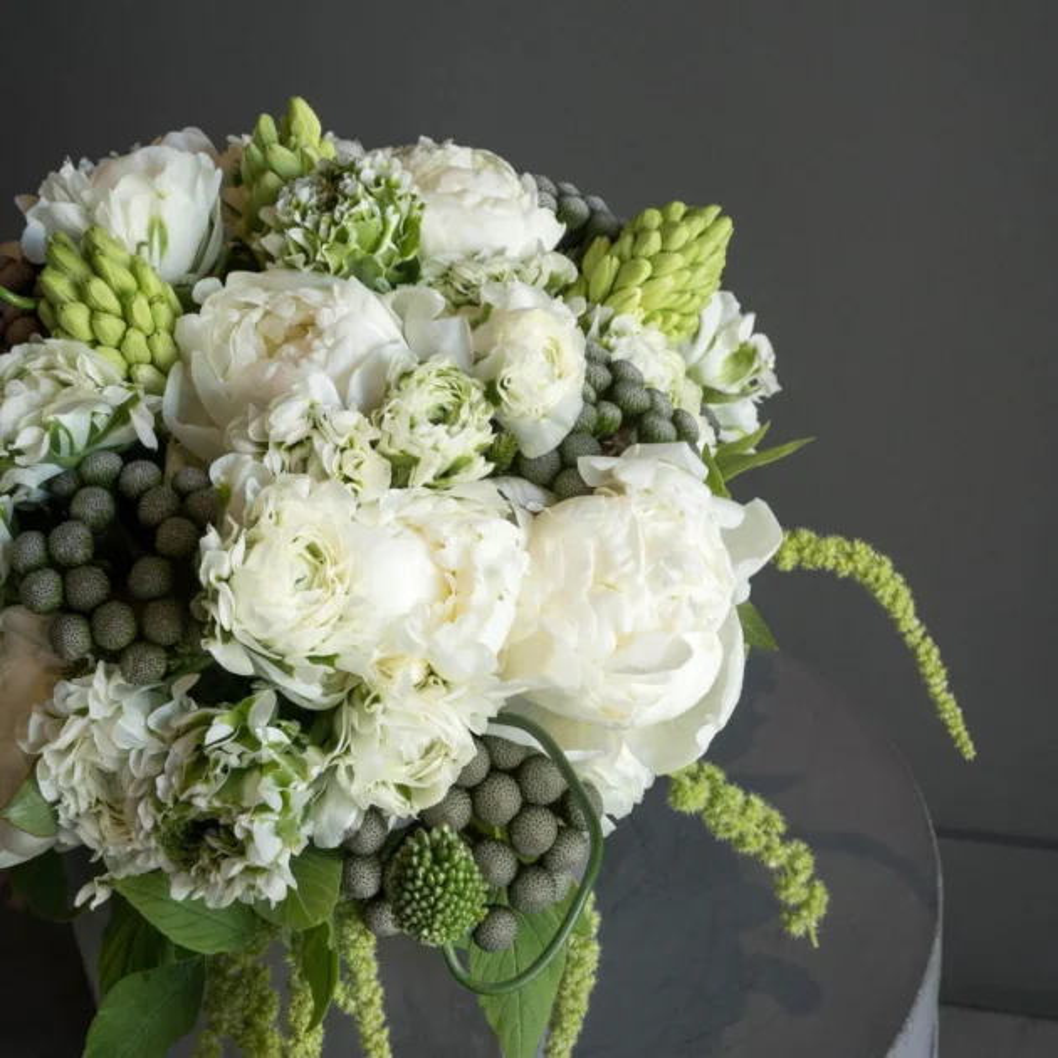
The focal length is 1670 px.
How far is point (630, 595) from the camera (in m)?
0.555
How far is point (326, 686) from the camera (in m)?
0.555
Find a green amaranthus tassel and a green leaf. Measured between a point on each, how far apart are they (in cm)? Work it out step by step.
Green amaranthus tassel: pixel (889, 602), depth ≈ 68.3 cm
Green leaf: pixel (188, 916), depth ≈ 56.4 cm
Difference across the image ≈ 28.0 cm
Depth difference = 68.3 - 56.4 = 11.9 cm
Distance = √(difference across the image² + depth difference²) = √(28.0² + 11.9²) = 30.4 cm
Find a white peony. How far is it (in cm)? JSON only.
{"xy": [637, 617], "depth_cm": 55.4}
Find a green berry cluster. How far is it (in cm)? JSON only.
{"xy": [116, 561], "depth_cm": 57.3}
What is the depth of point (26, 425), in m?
0.563
